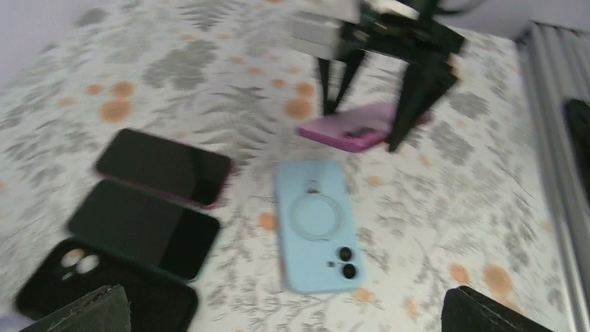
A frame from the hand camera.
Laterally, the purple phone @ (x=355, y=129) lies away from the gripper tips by 2 inches right.
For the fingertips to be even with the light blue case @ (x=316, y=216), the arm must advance 9 inches.
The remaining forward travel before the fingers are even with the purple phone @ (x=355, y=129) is 8 inches.
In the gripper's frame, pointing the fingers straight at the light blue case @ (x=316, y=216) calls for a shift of 1 inch right and 4 inches down.
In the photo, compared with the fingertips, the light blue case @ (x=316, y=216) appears higher.
